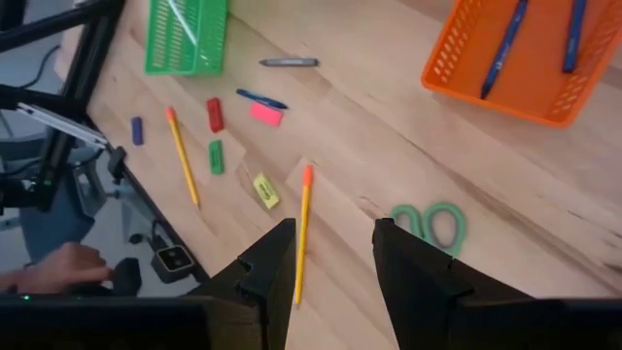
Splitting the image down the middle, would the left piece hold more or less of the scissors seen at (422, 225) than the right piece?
less
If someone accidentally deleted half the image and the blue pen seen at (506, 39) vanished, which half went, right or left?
right
